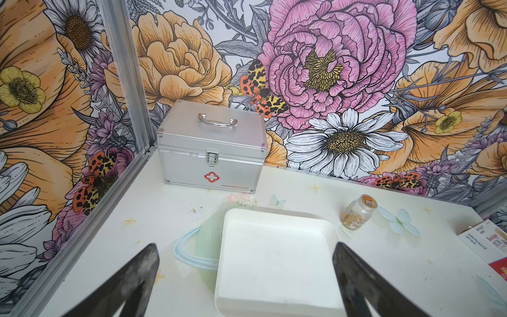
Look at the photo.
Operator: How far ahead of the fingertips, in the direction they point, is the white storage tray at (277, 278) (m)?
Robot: About 0.157 m, forward only.
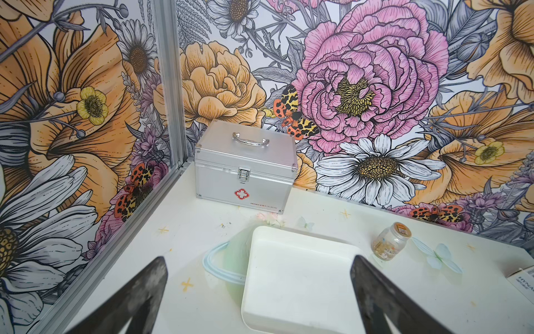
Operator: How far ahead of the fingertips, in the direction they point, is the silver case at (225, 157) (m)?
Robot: About 0.342 m, forward only.
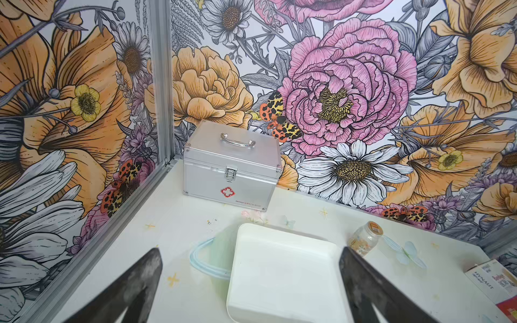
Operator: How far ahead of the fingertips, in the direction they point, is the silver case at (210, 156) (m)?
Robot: About 0.343 m, forward only.
